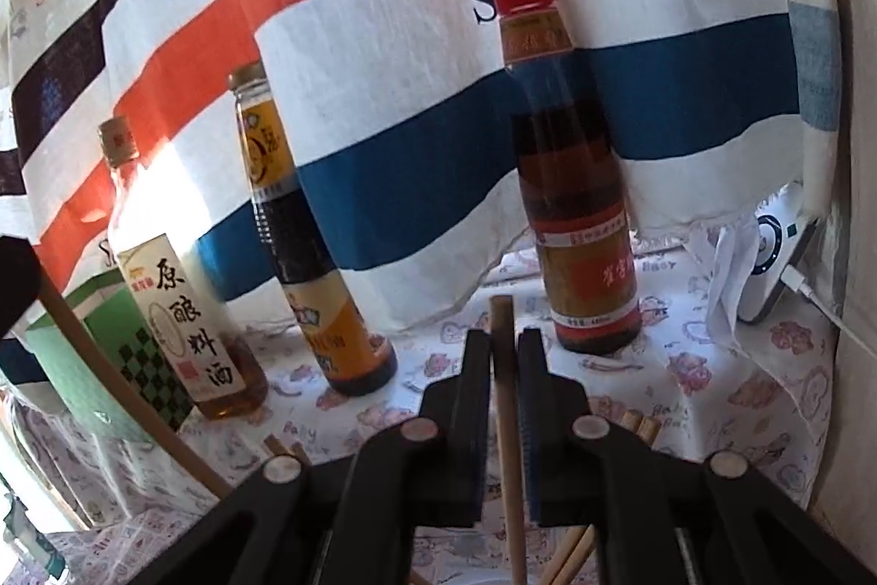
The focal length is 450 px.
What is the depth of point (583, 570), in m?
0.26
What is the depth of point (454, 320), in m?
0.37
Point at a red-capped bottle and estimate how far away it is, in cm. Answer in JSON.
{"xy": [579, 202], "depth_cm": 25.7}
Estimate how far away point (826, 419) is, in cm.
22.2
